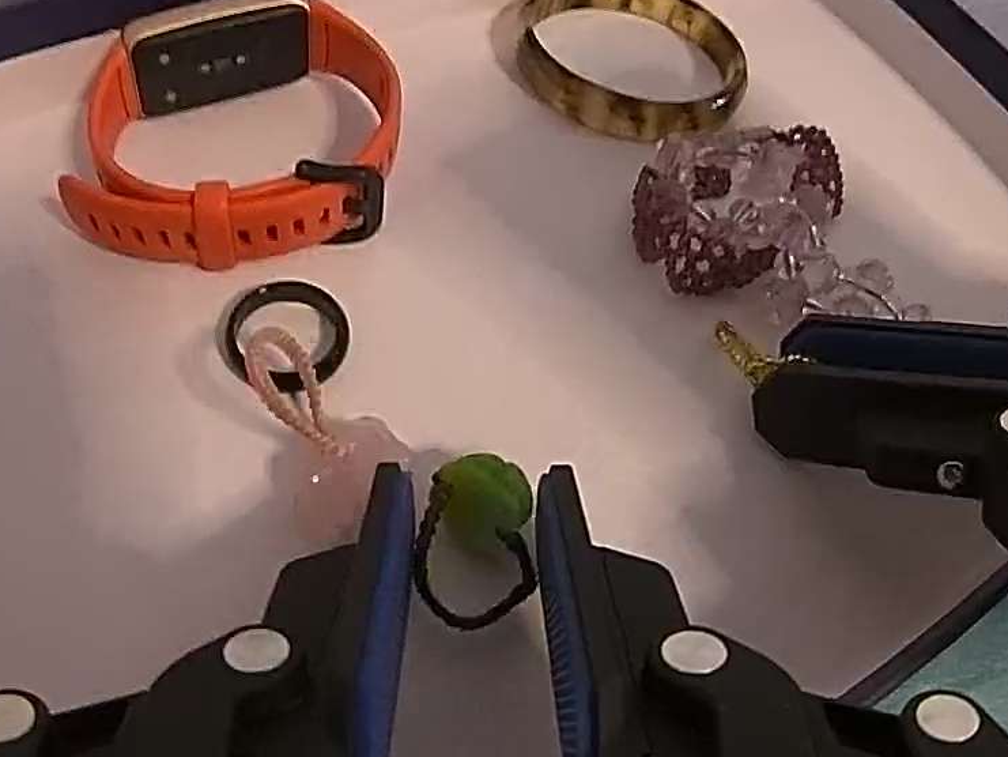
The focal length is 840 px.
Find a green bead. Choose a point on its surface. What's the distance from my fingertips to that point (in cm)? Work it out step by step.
Where the fingertips would meet: pixel (466, 501), depth ≈ 13.1 cm
Green bead: pixel (489, 497), depth ≈ 12.3 cm
Ahead = object depth - fingertip depth = 12.3 - 13.1 = -0.8 cm
Right of the fingertips ≈ 0.3 cm
Down from the fingertips ≈ -0.3 cm
Distance = sqrt(ahead^2 + right^2 + down^2) = sqrt((-0.8)^2 + 0.3^2 + (-0.3)^2) = 0.9 cm
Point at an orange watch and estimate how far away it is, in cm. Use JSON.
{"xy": [202, 55], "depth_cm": 17.0}
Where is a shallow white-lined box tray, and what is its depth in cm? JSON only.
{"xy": [42, 497], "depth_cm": 12.2}
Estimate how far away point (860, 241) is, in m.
0.182
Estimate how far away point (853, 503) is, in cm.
13.9
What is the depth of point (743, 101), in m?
0.207
